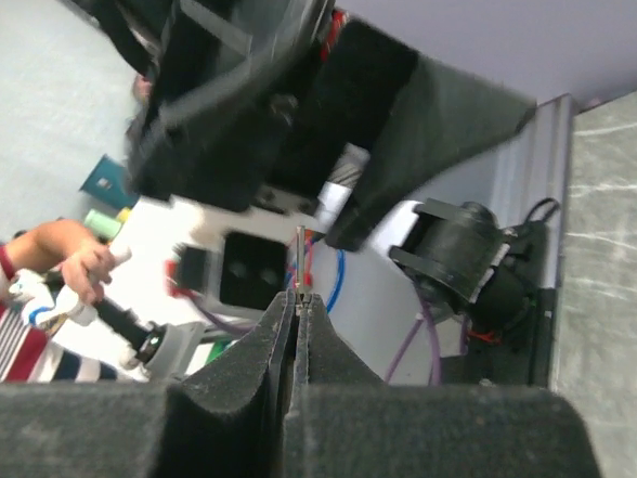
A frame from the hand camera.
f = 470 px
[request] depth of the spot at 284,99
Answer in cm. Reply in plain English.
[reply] The estimated depth of the spot at 284,99 from the camera is 20.0 cm.
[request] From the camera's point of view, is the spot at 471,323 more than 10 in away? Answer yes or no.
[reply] Yes
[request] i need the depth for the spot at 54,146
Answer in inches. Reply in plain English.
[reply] The spot at 54,146 lies at roughly 103.8 in from the camera.
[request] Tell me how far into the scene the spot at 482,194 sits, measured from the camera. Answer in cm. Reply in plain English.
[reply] The z-distance from the camera to the spot at 482,194 is 60.8 cm.
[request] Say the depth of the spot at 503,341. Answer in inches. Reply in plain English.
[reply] The spot at 503,341 lies at roughly 17.8 in from the camera.
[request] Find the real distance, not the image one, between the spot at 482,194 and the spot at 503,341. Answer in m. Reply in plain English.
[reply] Going straight from the spot at 482,194 to the spot at 503,341 covers 0.224 m.
